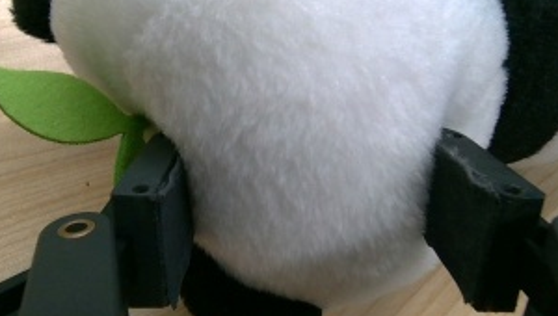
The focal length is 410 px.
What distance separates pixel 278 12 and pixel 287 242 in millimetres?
54

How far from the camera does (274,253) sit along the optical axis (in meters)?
0.100

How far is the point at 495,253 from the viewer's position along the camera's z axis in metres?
0.072

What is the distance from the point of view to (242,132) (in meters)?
0.091

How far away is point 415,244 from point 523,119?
0.062 m

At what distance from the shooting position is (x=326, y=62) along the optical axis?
89mm

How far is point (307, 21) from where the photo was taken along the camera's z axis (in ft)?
0.292

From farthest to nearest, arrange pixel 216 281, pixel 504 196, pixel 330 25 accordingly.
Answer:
pixel 216 281 → pixel 330 25 → pixel 504 196

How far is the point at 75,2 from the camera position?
0.101 m

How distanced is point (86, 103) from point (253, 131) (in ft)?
0.184

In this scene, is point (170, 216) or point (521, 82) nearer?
point (170, 216)

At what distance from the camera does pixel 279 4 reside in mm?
89

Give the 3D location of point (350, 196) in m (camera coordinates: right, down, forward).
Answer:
(0.017, 0.009, 0.095)

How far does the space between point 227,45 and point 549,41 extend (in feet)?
0.307

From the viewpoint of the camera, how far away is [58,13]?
0.106 meters

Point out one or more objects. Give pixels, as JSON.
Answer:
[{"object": "green felt leaf", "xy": [49, 103]}]

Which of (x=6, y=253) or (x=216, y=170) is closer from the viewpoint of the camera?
(x=216, y=170)

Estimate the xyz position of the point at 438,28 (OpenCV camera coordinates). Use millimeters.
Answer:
(38, -31, 96)
